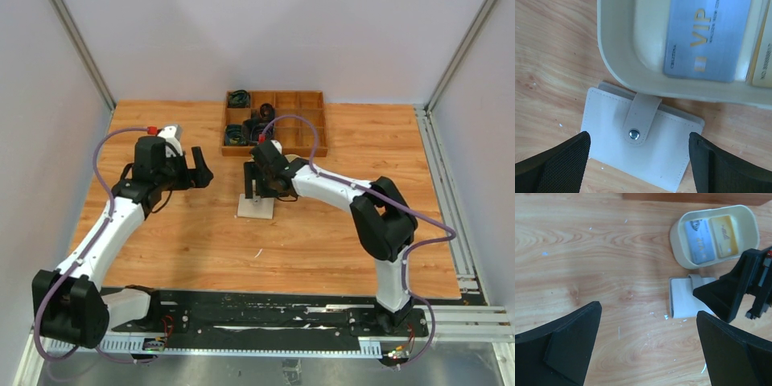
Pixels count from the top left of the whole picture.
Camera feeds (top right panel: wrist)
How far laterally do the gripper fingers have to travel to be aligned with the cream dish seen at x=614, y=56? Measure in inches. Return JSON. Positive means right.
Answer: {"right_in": -0.7}
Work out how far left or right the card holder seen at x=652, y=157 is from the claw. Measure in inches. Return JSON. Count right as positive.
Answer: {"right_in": 0.4}
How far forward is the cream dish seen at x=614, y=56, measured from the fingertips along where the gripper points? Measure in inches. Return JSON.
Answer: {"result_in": 1.7}
